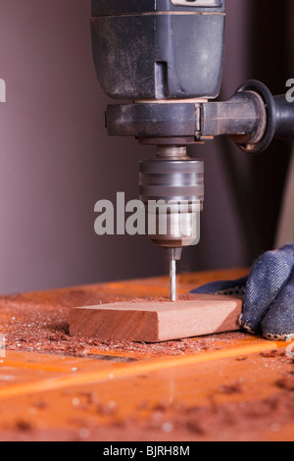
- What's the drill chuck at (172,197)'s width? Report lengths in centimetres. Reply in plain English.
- Just about 4.1 centimeters.
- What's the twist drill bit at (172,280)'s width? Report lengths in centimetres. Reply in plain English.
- Just about 0.4 centimeters.
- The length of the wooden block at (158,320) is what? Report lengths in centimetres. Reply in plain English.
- I'd put the wooden block at (158,320) at 11.4 centimeters.
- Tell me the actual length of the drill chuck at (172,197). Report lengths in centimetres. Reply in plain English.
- 6.7 centimeters.
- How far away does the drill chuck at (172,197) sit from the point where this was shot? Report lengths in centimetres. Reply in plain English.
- Estimated at 88.3 centimeters.
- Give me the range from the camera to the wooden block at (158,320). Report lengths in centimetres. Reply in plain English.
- About 87.9 centimeters from the camera.
